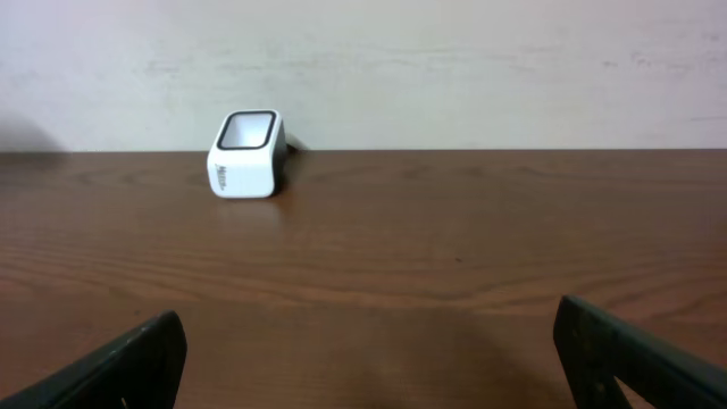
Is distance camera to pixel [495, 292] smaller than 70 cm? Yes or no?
Yes
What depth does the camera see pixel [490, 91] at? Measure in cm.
Approximately 53.3 cm.
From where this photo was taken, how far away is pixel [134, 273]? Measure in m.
0.374 m, roughly.
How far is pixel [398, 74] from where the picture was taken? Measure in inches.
I'd say 21.1 in.
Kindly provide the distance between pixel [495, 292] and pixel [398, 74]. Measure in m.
~0.346 m
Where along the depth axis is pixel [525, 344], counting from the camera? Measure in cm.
I'd estimate 27.5 cm.
